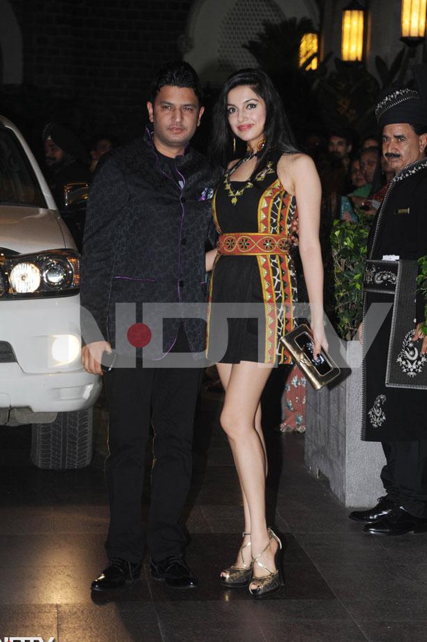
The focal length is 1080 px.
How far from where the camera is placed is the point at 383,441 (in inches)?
197

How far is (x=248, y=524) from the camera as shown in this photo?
4.21m

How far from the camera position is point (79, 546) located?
4.69 meters

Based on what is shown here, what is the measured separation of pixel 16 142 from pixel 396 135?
248 cm

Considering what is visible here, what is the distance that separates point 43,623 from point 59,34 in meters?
18.1

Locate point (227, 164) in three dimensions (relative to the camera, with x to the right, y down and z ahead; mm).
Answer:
(55, -620, 4309)

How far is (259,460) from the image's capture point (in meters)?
4.15

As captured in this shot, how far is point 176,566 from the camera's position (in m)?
4.25

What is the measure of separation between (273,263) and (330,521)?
168 cm

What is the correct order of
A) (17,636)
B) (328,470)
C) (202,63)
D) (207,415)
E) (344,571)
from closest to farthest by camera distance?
(17,636) < (344,571) < (328,470) < (207,415) < (202,63)

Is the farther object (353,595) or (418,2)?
(418,2)

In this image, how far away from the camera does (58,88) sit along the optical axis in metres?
20.6

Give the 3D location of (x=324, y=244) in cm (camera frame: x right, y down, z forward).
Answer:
(64, -44, 626)

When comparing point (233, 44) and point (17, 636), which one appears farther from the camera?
point (233, 44)

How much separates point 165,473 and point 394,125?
74.5 inches

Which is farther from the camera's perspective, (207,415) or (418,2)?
(418,2)

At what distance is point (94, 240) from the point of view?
13.5 feet

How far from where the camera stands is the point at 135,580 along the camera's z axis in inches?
168

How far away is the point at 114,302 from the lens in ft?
13.6

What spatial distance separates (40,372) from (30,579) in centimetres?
119

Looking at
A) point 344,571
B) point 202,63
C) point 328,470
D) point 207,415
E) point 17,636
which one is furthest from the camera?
point 202,63

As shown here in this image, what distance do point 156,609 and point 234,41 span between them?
1784 centimetres

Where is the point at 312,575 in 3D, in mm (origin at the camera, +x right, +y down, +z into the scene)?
(402, 1035, 4390)
